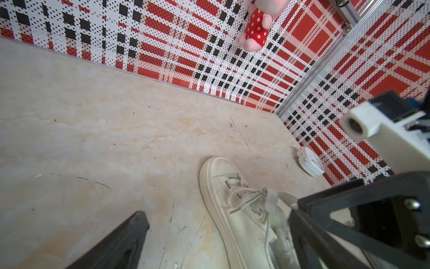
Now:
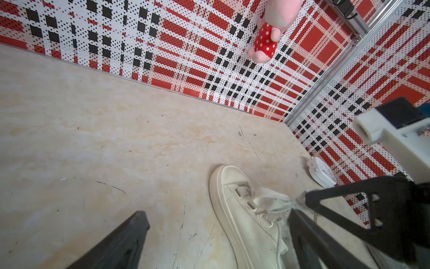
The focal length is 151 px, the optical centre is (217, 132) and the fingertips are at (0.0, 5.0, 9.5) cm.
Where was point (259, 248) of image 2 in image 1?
[248, 238]
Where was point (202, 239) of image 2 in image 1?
[191, 231]
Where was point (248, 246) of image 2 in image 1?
[237, 236]
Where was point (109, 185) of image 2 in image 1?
[91, 180]
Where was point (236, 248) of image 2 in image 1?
[226, 239]
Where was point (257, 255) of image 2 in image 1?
[246, 245]
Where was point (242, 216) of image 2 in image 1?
[232, 207]
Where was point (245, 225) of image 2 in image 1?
[235, 216]
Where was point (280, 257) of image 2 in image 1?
[269, 246]
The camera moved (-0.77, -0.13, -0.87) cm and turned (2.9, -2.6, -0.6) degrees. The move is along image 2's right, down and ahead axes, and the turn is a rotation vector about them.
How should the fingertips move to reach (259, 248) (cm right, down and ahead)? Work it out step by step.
Same point in image 1: (248, 238)
Lens distortion: small
With the camera's turn undone = (248, 238) rotated by (-2.9, 2.6, 0.6) degrees = (255, 251)
Parallax in x = 255 - 259 = -4 px, too small to triangulate
Depth by eye ≈ 21.6 cm
Right of the camera ≈ 6.1 cm
Down from the camera ≈ 15.4 cm
From the fingertips = (right, down, depth) - fingertips = (6.1, 15.4, 21.6) - (0.0, 5.0, 9.5) = (6.1, 10.4, 12.1) cm
Would the fingertips close on that exact spot? no
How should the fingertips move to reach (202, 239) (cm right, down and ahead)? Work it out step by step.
Same point in image 1: (191, 231)
Lens distortion: small
With the camera's turn undone = (191, 231) rotated by (-2.9, 2.6, 0.6) degrees = (196, 241)
Parallax in x = 196 - 202 = -6 px, too small to triangulate
Depth by eye ≈ 25.4 cm
Right of the camera ≈ -2.5 cm
Down from the camera ≈ 16.7 cm
From the fingertips = (right, down, depth) - fingertips = (-2.5, 16.7, 25.4) - (0.0, 5.0, 9.5) = (-2.5, 11.7, 15.9) cm
Would the fingertips close on that exact spot? no
